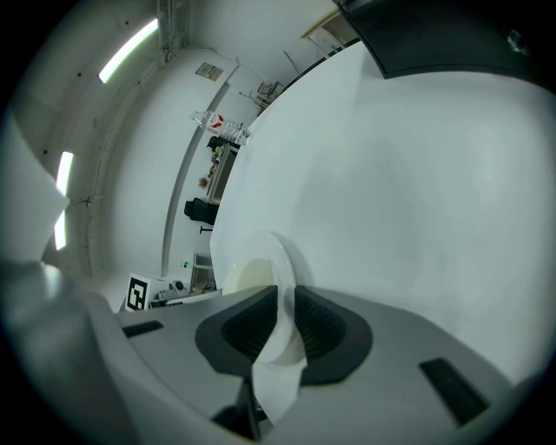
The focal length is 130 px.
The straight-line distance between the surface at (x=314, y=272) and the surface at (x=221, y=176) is 6.5 feet.
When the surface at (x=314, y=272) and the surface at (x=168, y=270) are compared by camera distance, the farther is the surface at (x=168, y=270).
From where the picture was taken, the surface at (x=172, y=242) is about 6.2 feet away.
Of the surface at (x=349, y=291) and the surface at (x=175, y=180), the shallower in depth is the surface at (x=349, y=291).
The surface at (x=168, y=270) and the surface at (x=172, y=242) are 1.8 feet apart.
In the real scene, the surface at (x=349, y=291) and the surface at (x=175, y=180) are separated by 8.5 feet, point to point.
